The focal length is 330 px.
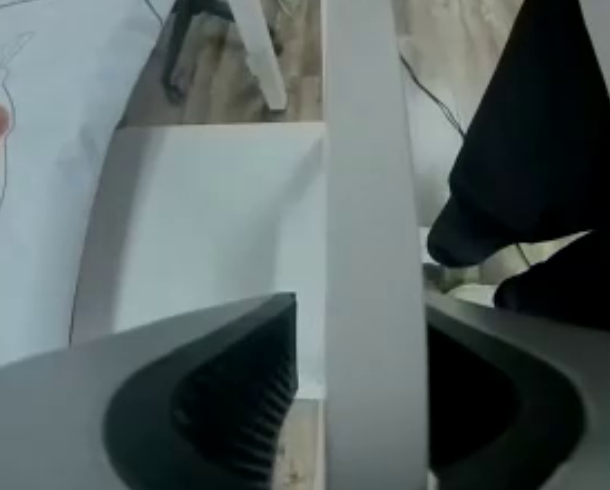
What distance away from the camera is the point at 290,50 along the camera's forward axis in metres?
0.998

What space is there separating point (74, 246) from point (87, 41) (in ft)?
0.473

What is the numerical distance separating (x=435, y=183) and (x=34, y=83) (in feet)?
3.017

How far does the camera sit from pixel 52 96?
0.184 m

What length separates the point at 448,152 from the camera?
91.1cm

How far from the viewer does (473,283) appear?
0.869 metres

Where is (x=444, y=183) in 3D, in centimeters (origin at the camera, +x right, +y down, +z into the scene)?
(39.6, -16.0, 90.6)

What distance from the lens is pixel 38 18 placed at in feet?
0.658

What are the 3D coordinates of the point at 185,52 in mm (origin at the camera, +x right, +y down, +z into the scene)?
(-450, -672, 1049)

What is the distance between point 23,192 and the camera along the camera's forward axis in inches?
6.94

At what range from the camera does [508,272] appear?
0.852m

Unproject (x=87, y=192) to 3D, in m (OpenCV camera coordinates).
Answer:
(-0.141, -0.026, 0.200)

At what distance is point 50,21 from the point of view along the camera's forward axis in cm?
19.8

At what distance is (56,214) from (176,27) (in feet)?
3.448

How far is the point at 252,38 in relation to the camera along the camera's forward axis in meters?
0.655
